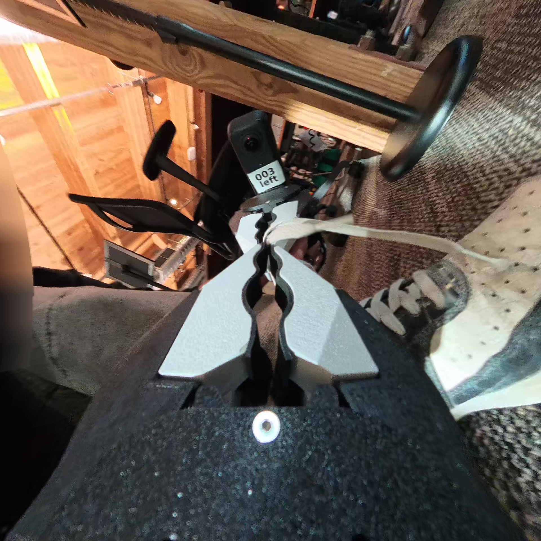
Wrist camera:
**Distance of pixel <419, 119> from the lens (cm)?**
41.2 cm

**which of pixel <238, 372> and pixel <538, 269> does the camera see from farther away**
Pixel <538, 269>

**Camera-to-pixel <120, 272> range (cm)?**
125.4 cm

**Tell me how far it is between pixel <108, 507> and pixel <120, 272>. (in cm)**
145.5 cm

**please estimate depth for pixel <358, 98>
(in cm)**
46.7 cm

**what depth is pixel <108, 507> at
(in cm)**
3.9 cm

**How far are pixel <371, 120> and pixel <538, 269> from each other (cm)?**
67.8 cm

